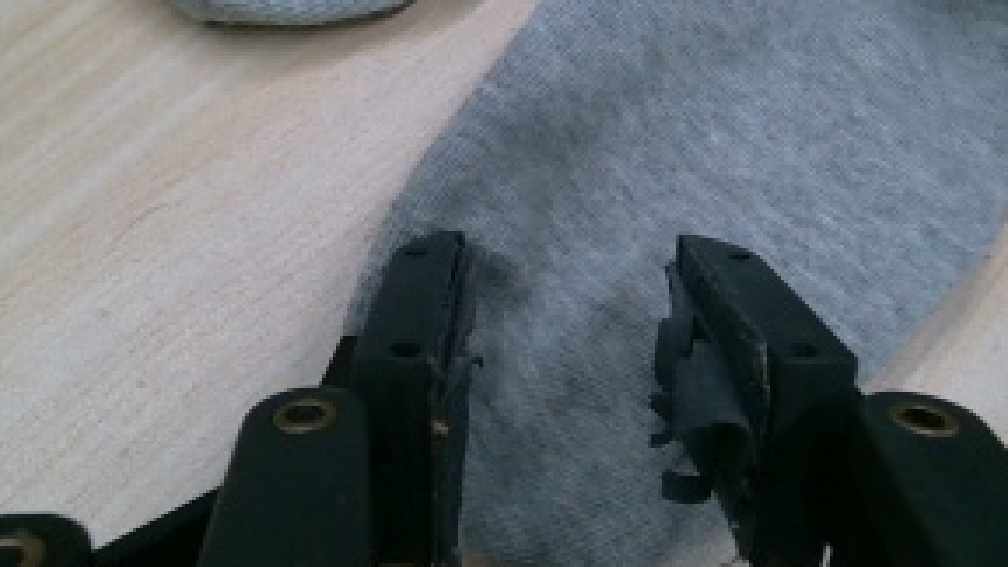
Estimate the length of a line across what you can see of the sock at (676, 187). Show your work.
Actual size ≈ 7.1 cm
Edge pixels: (508, 52), (888, 356)
Size in the image = √((888 - 508)² + (356 - 52)²) = 487 px
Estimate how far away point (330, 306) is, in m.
0.12
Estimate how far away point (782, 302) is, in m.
0.08
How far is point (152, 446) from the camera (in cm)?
10.7
